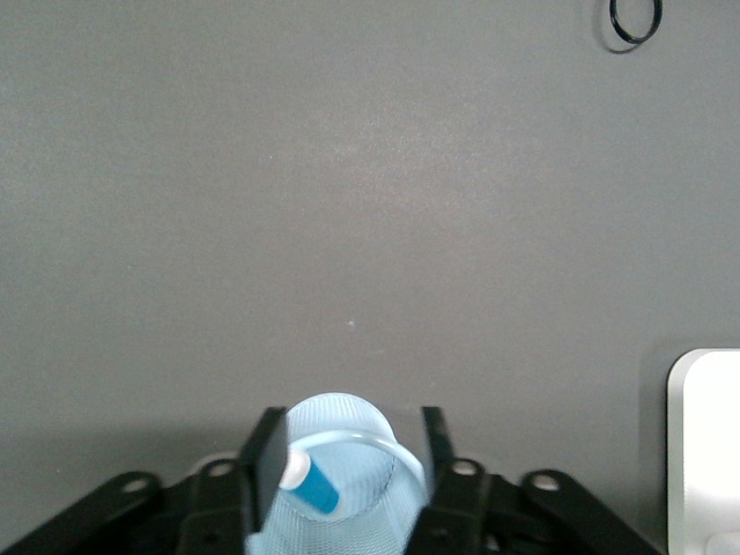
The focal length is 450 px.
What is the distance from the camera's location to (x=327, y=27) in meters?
0.28

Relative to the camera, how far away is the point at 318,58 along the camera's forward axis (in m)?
0.28

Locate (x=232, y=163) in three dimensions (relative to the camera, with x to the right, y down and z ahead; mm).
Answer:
(-86, -71, 276)

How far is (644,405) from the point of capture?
1.029 ft

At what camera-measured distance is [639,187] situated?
0.32 meters

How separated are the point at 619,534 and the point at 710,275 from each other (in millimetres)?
308

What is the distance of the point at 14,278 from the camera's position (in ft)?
0.84

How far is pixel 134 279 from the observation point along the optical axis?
26.7cm

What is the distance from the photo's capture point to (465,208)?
29.7 centimetres

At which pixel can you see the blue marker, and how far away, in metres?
(315, 488), 0.193 metres

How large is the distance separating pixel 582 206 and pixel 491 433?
167mm

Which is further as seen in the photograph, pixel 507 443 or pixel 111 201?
pixel 507 443

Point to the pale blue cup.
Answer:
(347,422)

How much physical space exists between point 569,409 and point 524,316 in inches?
2.86

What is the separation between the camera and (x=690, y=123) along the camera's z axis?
1.055 feet

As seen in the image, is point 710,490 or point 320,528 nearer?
point 320,528

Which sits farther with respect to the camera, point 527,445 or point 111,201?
point 527,445

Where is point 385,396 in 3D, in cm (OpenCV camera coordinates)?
(0.8, 7.5, 28.7)

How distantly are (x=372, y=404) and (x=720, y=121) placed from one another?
1.062 feet
